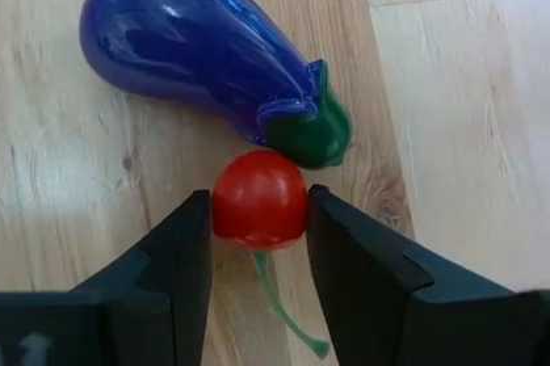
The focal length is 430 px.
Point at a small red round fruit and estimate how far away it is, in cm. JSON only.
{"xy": [259, 201], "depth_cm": 10.1}
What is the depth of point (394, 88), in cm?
13.0
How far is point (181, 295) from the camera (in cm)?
6.5
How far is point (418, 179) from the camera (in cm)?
12.8
